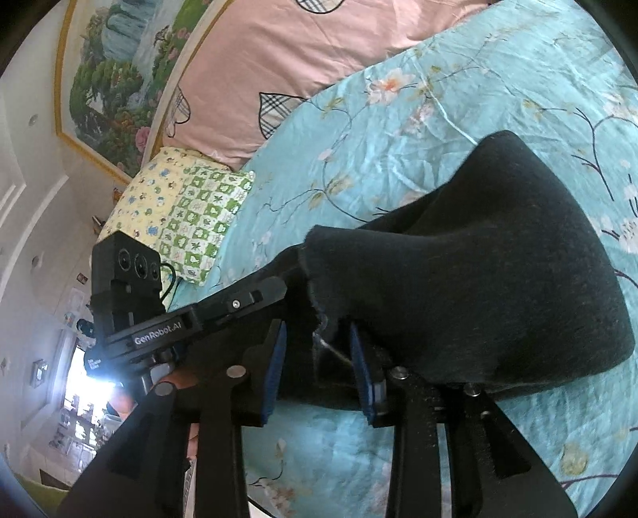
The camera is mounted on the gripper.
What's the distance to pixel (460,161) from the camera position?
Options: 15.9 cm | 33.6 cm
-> 15.9 cm
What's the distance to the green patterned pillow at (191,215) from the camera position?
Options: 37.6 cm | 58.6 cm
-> 58.6 cm
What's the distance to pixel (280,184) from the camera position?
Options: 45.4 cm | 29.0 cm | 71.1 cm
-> 45.4 cm
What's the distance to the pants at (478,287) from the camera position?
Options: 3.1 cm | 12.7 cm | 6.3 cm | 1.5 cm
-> 6.3 cm
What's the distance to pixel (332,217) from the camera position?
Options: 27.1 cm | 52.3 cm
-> 27.1 cm
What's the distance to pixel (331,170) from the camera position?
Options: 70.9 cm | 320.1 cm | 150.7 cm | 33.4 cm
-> 33.4 cm
